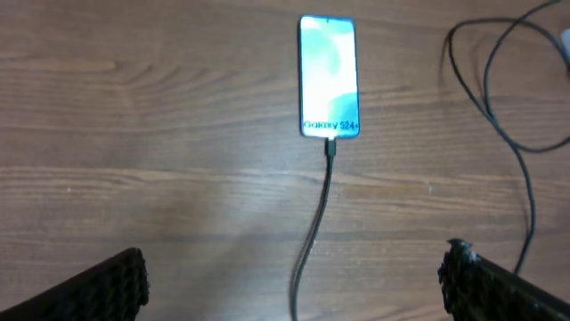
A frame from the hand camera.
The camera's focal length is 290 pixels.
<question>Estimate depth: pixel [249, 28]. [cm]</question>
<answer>About 36.2cm.</answer>
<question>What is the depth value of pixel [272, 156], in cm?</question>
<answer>Roughly 34.5cm.</answer>
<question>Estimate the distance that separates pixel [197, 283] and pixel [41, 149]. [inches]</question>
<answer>My estimate is 8.5in.</answer>
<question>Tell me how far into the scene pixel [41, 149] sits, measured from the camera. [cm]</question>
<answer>30.0cm.</answer>
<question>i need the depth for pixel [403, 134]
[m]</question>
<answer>Close to 0.382m.</answer>
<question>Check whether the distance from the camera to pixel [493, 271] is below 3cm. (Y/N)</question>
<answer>N</answer>
